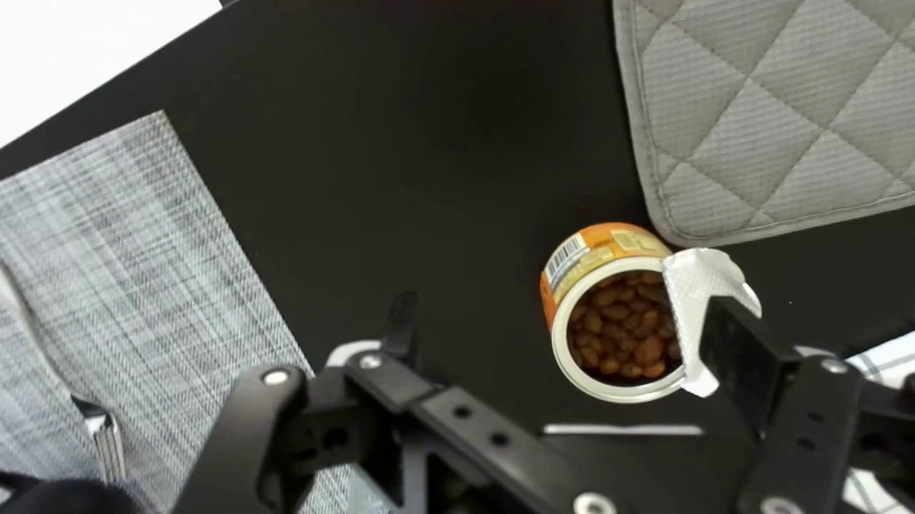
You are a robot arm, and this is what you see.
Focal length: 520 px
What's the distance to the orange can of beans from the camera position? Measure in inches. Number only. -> 11.7
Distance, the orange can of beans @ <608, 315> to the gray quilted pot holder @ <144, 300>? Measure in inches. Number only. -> 11.5
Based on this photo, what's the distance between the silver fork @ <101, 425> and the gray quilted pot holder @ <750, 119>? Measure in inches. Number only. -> 18.2
